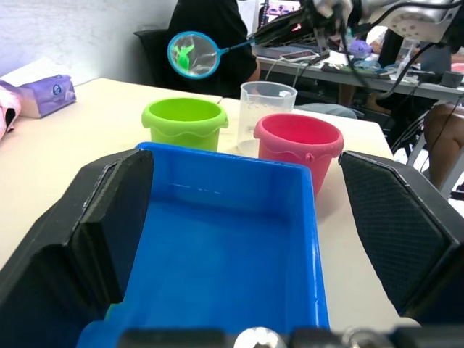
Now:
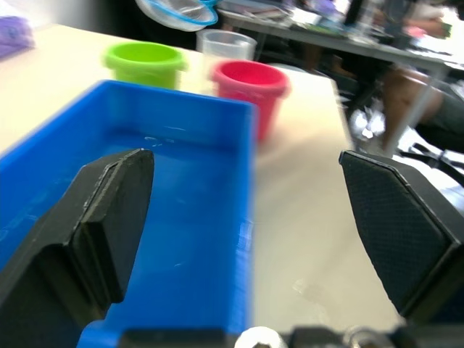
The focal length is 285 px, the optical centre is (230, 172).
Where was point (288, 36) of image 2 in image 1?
[322, 77]
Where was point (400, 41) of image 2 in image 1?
[443, 78]
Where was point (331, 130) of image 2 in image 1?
hidden
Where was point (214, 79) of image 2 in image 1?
[259, 136]
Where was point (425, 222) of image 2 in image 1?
on the gripper
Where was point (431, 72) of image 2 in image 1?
out of view
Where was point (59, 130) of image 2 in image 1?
hidden
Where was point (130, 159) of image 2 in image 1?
on the gripper
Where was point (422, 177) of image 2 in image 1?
on the gripper
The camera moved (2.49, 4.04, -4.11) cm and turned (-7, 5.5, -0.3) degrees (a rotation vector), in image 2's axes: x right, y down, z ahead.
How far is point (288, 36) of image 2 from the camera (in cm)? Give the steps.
Match in image 1: (322, 77)
Lens distortion: small
With the camera's turn undone = (322, 77) rotated by (7, -5.5, 0.3) degrees = (297, 40)
Parallax in x = 297 − 288 = 9 px, too small to triangulate
Depth by eye ≈ 110.8 cm
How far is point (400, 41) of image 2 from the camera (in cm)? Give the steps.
Match in image 1: (443, 78)
Lens distortion: too large to triangulate
Depth by eye ≈ 103.2 cm
